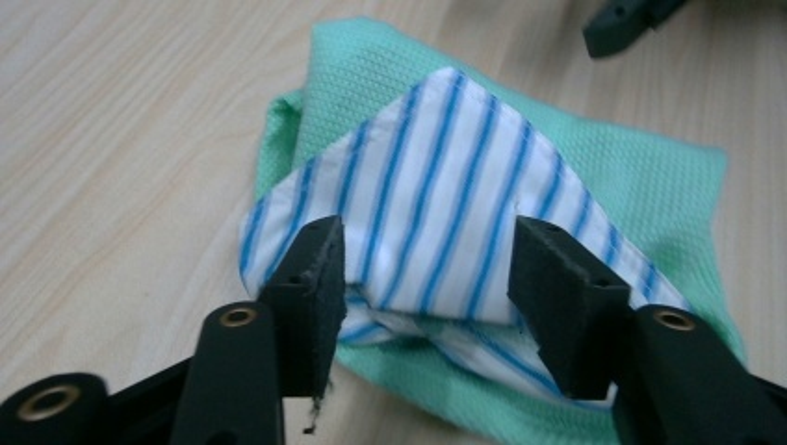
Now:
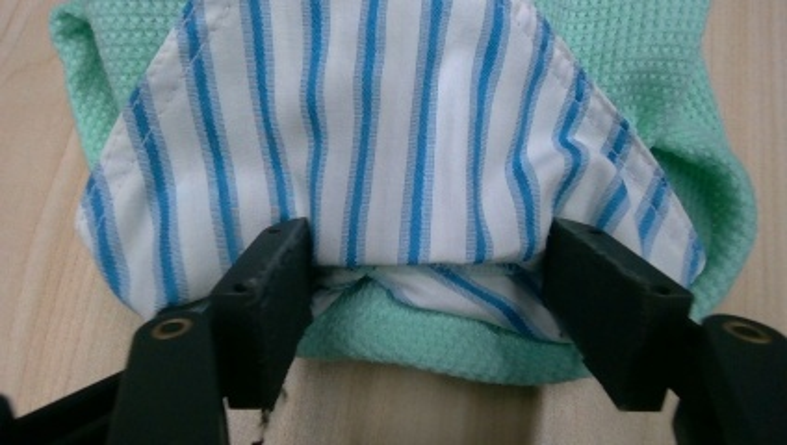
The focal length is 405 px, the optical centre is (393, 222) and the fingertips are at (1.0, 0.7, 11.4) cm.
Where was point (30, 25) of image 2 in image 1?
[240, 109]
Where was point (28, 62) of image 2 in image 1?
[232, 133]
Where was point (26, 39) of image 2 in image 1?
[234, 118]
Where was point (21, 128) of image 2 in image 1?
[215, 175]
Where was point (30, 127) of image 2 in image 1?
[222, 175]
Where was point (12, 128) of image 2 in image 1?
[209, 173]
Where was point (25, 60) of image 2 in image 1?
[229, 131]
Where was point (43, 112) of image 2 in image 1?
[234, 167]
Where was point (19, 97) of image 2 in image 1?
[219, 154]
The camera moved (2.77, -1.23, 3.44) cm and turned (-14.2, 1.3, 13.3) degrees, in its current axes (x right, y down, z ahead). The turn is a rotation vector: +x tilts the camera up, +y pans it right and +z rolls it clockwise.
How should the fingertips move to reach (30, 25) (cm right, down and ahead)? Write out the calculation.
Same point in image 1: (240, 109)
Lens distortion: small
Corrected for the turn = (240, 109) rotated by (14.2, -1.3, -13.3) degrees = (177, 35)
Disparity in x = 177 - 30 = 147 px
Pixels from centre = 177 - 393 = -216 px
Depth = (focal length · move right - pixels from centre · move ahead) / disparity = (405 · 2.77 - (-216) · 3.44) / 147 = (1121.85 - (-743.04)) / 147 = 1864.89 / 147 = 12.7 cm
Right of the camera ≈ -11.5 cm
Down from the camera ≈ -6.3 cm
Offset = (right, down, depth) - fingertips = (-11.5, -6.3, 12.7) - (1.0, 0.7, 11.4) = (-12.5, -7.0, 1.3) cm
If I closed now, would that point be between the fingertips? no
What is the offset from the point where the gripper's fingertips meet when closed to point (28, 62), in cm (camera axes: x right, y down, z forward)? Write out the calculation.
Same point in image 1: (232, 133)
Lens distortion: small
Corrected for the turn = (232, 133) rotated by (14.2, -1.3, -13.3) degrees = (178, 65)
Disparity in x = 178 - 28 = 150 px
Pixels from centre = 178 - 393 = -215 px
Depth = (focal length · move right - pixels from centre · move ahead) / disparity = (405 · 2.77 - (-215) · 3.44) / 150 = (1121.85 - (-739.6)) / 150 = 1861.45 / 150 = 12.4 cm
Right of the camera ≈ -11.3 cm
Down from the camera ≈ -5.0 cm
Offset = (right, down, depth) - fingertips = (-11.3, -5.0, 12.4) - (1.0, 0.7, 11.4) = (-12.3, -5.7, 1.0) cm
If I closed now, would that point be between the fingertips? no
